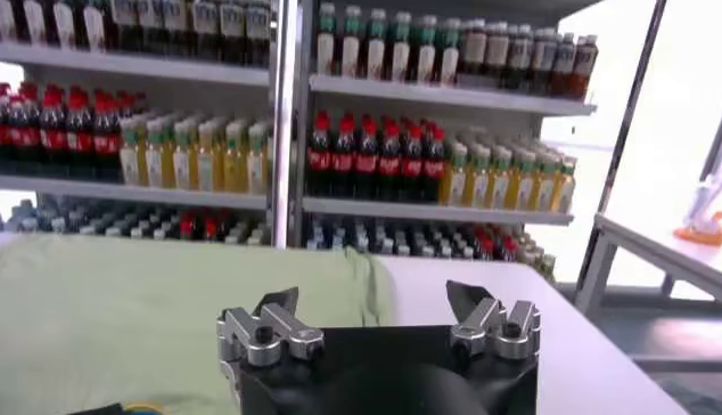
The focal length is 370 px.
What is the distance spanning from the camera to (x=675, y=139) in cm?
176.5

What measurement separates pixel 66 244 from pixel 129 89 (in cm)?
97.7

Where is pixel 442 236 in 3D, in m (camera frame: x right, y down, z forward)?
(0.299, 0.107, 1.366)

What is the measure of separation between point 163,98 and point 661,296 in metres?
2.69

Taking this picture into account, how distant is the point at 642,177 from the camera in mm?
1807

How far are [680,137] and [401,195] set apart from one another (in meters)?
1.55

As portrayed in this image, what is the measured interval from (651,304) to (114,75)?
112.08 inches

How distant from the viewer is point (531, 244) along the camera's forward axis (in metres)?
1.33

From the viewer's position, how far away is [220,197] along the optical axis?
111.8 centimetres

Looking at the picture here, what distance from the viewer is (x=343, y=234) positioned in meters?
1.31

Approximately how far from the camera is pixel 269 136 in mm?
1023

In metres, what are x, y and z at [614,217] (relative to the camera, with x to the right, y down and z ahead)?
(0.705, 0.027, 1.019)

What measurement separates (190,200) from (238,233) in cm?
19.3

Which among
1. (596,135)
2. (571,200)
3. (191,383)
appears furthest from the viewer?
(596,135)

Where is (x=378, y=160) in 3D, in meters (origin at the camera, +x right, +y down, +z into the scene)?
(0.055, -0.147, 1.163)

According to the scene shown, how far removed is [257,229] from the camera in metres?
1.29

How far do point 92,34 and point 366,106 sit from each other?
84.7cm

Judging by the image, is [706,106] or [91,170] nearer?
[91,170]

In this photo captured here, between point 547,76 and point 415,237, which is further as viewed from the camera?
point 415,237

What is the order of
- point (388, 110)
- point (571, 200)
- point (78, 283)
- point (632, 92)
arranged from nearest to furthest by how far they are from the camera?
point (78, 283), point (632, 92), point (571, 200), point (388, 110)

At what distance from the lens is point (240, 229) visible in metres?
1.26

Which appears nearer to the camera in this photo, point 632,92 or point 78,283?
point 78,283

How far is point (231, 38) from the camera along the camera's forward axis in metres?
1.06
